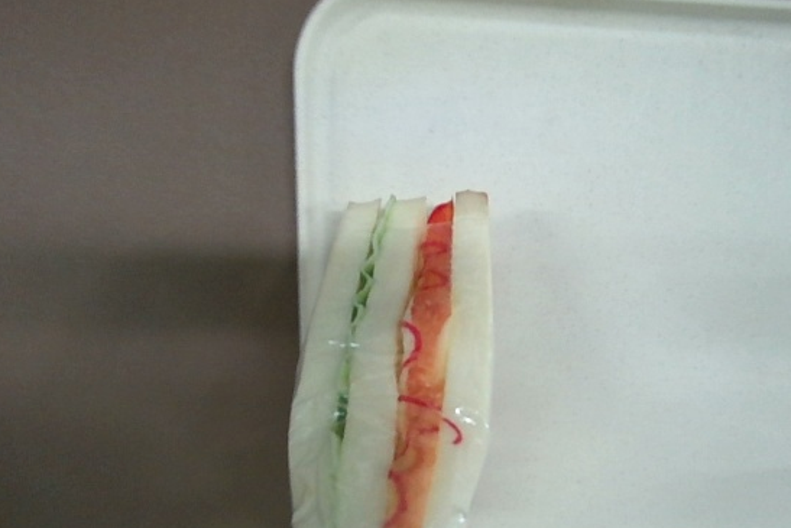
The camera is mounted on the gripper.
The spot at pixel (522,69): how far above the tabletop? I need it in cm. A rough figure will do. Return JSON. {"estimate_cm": 0}
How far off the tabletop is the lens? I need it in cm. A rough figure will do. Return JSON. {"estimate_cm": 23}
